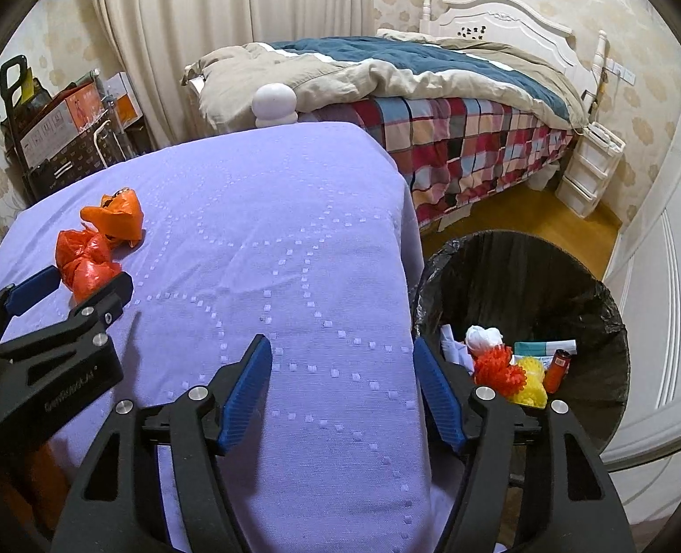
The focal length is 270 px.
<question>Point to the bin liner.</question>
<answer>(536, 279)</answer>
